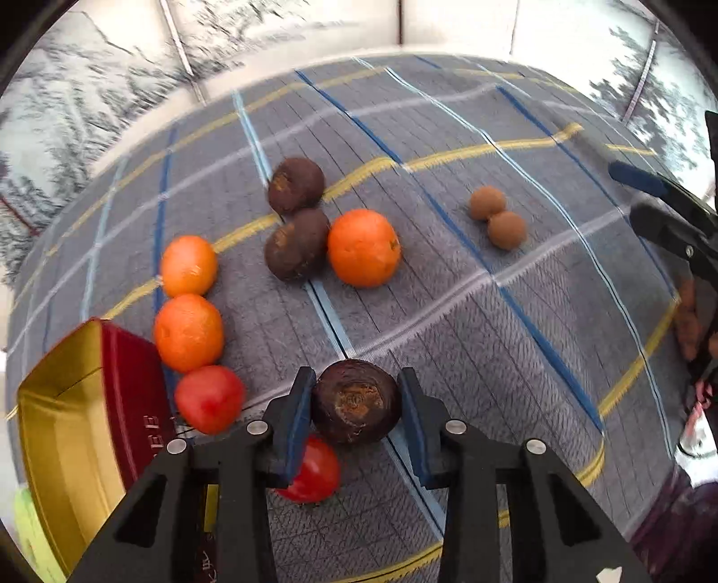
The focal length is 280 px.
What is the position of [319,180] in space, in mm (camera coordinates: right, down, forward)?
(-24, -78, 160)

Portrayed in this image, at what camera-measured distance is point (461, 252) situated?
13.7 centimetres

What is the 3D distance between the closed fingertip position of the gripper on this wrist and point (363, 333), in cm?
2.2

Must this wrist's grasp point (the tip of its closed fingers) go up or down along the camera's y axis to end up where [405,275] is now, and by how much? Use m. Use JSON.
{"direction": "up", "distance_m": 0.051}

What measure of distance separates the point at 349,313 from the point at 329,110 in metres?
0.225

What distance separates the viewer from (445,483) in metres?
0.062

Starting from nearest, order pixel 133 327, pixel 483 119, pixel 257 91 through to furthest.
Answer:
pixel 133 327
pixel 483 119
pixel 257 91

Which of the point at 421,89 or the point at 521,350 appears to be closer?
the point at 521,350

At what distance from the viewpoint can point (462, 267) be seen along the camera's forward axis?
13.4cm

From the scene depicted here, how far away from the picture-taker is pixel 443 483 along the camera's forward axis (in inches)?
2.44

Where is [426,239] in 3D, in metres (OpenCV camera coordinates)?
(0.039, -0.037, 0.148)

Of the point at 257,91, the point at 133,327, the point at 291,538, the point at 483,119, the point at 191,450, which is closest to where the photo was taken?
the point at 191,450

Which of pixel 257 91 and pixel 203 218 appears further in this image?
pixel 257 91

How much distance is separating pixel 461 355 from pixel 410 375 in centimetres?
3.5

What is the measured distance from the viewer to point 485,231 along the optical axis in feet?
0.513

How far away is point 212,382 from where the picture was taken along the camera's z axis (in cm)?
10.6

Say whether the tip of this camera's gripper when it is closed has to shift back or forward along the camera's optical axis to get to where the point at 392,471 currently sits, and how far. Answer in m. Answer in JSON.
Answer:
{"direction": "back", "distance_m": 0.023}

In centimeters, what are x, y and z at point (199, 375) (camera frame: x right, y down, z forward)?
(-7.0, 3.1, 10.5)

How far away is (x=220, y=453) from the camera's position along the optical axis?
0.064 meters

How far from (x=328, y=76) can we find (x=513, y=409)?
421mm

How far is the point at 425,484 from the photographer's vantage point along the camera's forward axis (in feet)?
0.205

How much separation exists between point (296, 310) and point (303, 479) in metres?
0.085

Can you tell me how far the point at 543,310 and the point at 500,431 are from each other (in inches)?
2.88

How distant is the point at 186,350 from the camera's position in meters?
0.110

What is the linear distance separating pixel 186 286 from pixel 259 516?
12.7 cm

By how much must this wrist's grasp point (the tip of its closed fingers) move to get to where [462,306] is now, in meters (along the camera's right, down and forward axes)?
(0.053, -0.034, 0.002)

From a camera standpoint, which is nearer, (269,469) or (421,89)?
(269,469)
